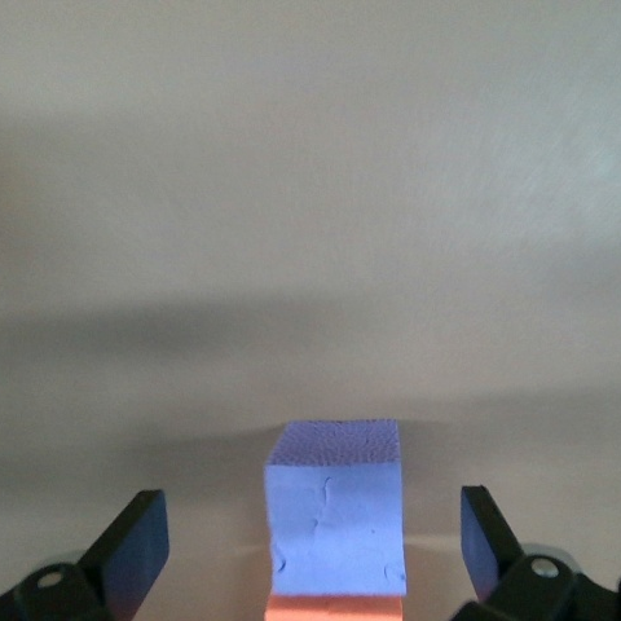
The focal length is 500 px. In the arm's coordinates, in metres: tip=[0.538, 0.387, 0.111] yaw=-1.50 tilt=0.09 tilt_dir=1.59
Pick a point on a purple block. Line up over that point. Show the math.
Purple block: at (333, 472)
Where the gripper would land: (345, 399)
Gap right in the image ≈ 0.000 m
Gap up in the image ≈ -0.015 m
Image right, in the arm's axes = (cos(yaw), sin(yaw)) = (cos(-1.50), sin(-1.50)) = (0.071, -0.997)
Image up, in the arm's axes = (-sin(yaw), cos(yaw)) = (0.997, 0.071)
Move = gap right × image right + gap up × image up = 0.000 × (0.071, -0.997) + (-0.015) × (0.997, 0.071) = (-0.015, -0.001) m
New position = tip + move = (0.538, 0.387) + (-0.015, -0.001) = (0.523, 0.386) m
Distance to move = √((-0.015)² + (-0.001)²) = 0.015 m
Lined up before the move (within 0.02 m)? 0.015 < 0.02, so yes
